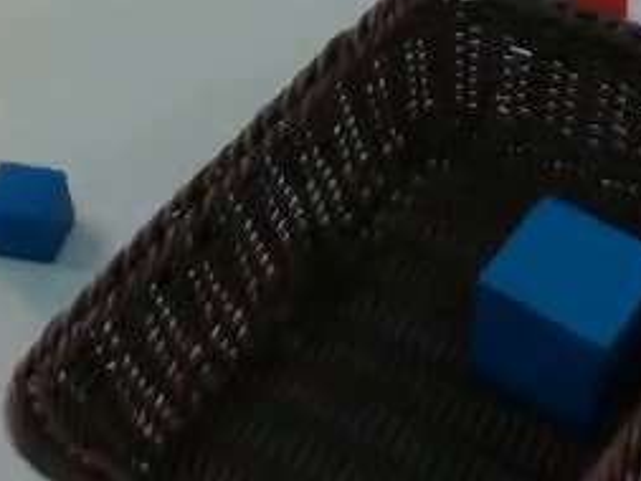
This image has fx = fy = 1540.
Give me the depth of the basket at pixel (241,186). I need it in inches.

It's roughly 21.8 inches from the lens.

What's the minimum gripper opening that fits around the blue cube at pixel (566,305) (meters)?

Something like 0.054 meters.

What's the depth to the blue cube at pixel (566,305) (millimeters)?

508 millimeters or so.

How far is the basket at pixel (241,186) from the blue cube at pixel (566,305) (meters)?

Roughly 0.124 meters in a straight line.

